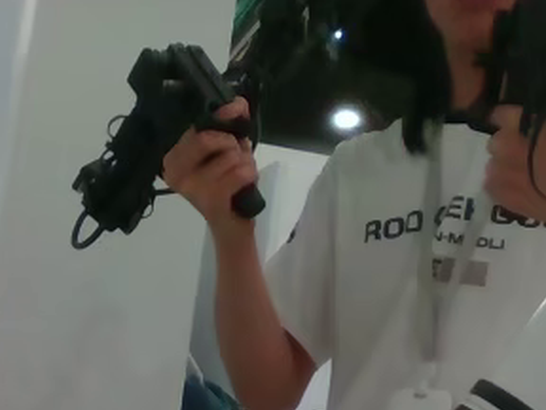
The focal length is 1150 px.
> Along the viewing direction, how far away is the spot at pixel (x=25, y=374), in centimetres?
180.0cm
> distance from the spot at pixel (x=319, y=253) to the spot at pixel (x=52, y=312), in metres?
0.750m
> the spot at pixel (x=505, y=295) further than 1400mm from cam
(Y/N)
N
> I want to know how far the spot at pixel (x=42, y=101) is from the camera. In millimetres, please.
1909mm
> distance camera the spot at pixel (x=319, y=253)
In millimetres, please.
1205mm
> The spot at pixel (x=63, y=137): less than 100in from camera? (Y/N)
Y
